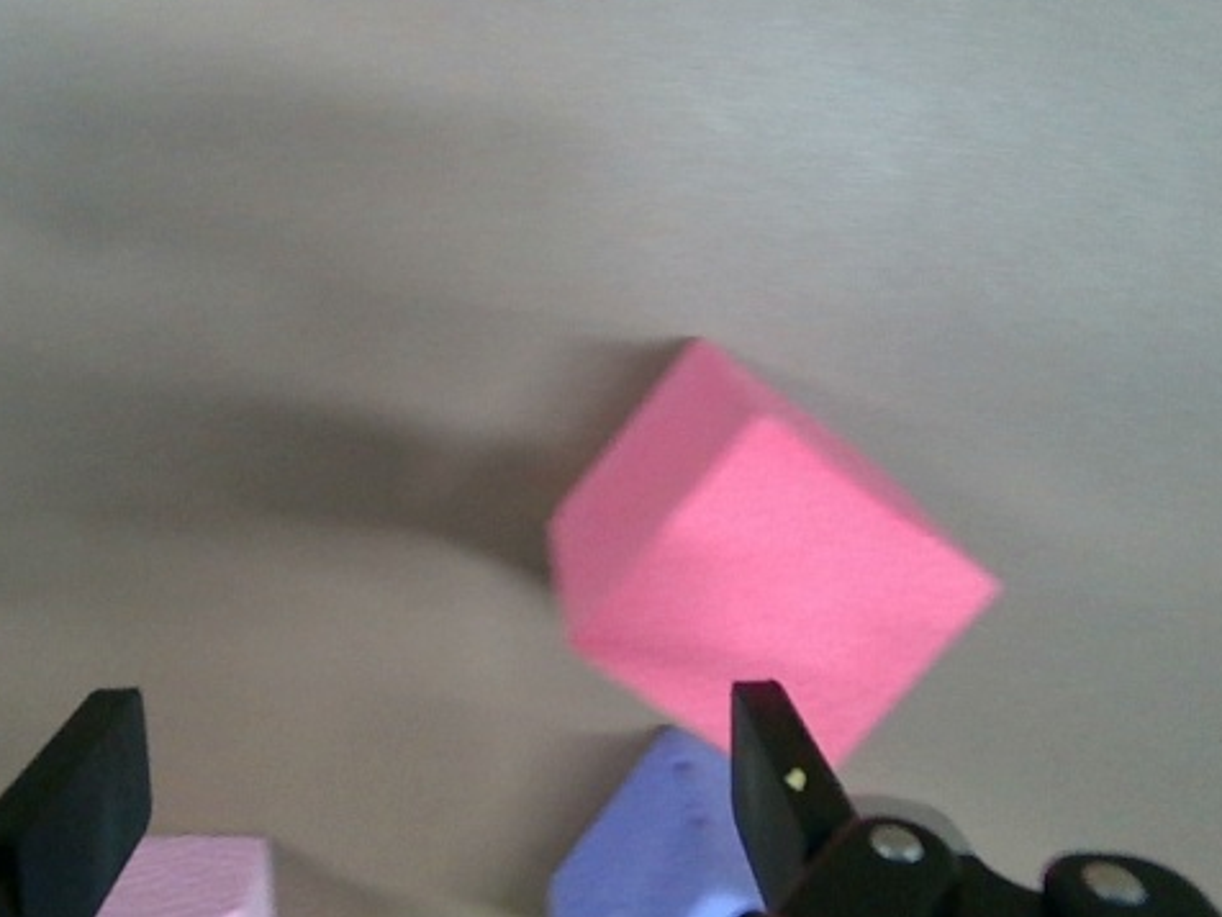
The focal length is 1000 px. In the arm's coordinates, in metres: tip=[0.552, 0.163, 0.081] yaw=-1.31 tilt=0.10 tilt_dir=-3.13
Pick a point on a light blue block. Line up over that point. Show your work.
Light blue block: at (658, 877)
Going straight down, the gripper lands at: (467, 506)
Gap right in the picture ≈ 0.043 m
Gap up in the picture ≈ -0.072 m
Picture right, in the arm's axes = (cos(yaw), sin(yaw)) = (cos(-1.31), sin(-1.31)) = (0.258, -0.966)
Picture up, in the arm's axes = (-sin(yaw), cos(yaw)) = (0.966, 0.258)
Move = gap right × picture right + gap up × picture up = 0.043 × (0.258, -0.966) + (-0.072) × (0.966, 0.258) = (-0.058, -0.060) m
Target = tip + move = (0.552, 0.163) + (-0.058, -0.060) = (0.494, 0.103) m
Length of the move = √((-0.058)² + (-0.060)²) = 0.083 m
Lined up before the move (within 0.02 m)? 0.083 ≥ 0.02, so no
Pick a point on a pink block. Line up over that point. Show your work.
Pink block: at (732, 548)
Going straight down, the gripper lands at: (467, 506)
Gap right in the picture ≈ 0.053 m
Gap up in the picture ≈ 0.014 m (measured parallel to the ground, though from here the point appears below the landing spot)
Picture right, in the arm's axes = (cos(yaw), sin(yaw)) = (cos(-1.31), sin(-1.31)) = (0.258, -0.966)
Picture up, in the arm's axes = (-sin(yaw), cos(yaw)) = (0.966, 0.258)
Move = gap right × picture right + gap up × picture up = 0.053 × (0.258, -0.966) + 0.014 × (0.966, 0.258) = (0.027, -0.048) m
Target = tip + move = (0.552, 0.163) + (0.027, -0.048) = (0.579, 0.115) m
Length of the move = √(0.027² + (-0.048)²) = 0.055 m
Lined up before the move (within 0.02 m)? 0.055 ≥ 0.02, so no
